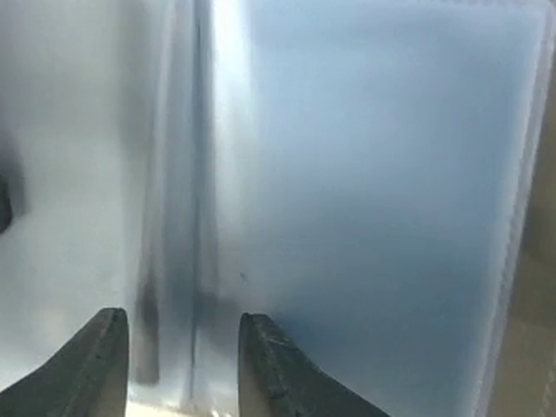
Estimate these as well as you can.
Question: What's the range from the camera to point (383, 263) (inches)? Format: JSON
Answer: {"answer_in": 5.4}

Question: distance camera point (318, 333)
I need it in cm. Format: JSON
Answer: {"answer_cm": 14.5}

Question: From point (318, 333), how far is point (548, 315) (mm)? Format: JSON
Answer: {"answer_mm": 43}

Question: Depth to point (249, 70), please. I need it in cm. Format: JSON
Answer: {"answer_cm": 13.4}

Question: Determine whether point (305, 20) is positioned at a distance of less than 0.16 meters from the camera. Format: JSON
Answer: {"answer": true}

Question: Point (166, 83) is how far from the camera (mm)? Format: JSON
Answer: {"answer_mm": 140}

